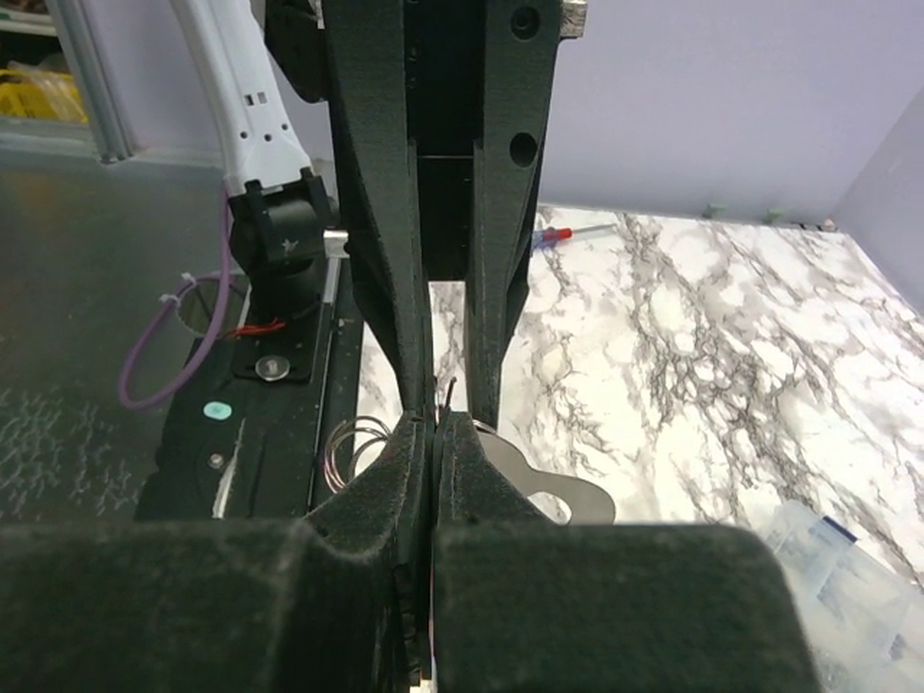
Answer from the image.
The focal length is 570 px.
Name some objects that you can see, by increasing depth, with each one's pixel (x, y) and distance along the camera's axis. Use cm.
clear plastic box: [864, 624], 42.0 cm
coiled wire: [378, 430], 49.4 cm

